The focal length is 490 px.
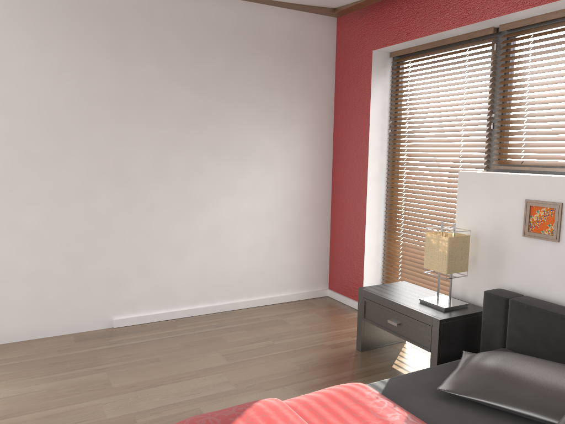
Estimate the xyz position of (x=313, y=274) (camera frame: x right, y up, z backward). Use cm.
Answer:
(28, -56, -440)

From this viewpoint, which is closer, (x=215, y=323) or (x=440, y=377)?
(x=440, y=377)

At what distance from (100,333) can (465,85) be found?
308cm

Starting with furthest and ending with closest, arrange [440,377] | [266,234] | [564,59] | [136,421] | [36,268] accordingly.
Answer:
[266,234] > [36,268] > [564,59] > [136,421] > [440,377]

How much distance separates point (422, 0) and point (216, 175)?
6.37 feet

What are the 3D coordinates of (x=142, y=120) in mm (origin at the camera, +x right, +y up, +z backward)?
(-1007, 661, -3523)

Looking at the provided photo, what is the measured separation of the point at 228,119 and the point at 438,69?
1612 mm

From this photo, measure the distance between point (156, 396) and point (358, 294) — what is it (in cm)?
140

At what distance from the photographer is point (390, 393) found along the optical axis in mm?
2028

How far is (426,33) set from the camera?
3334 millimetres

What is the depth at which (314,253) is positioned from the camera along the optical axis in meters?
4.38

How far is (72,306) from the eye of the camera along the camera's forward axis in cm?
343

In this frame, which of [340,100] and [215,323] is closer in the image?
[215,323]

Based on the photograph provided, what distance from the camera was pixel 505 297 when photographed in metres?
2.56

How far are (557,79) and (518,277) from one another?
3.79ft

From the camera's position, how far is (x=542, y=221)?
255 cm

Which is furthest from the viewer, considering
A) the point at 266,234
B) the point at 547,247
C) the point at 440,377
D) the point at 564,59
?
the point at 266,234

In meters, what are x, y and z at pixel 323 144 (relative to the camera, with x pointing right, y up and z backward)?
(0.36, 0.59, -4.29)

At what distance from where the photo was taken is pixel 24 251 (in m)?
3.25

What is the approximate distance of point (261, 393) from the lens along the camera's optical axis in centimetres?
264

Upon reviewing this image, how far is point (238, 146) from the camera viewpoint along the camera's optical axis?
3.91 meters

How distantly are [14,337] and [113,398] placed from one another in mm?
1171

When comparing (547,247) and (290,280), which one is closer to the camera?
(547,247)
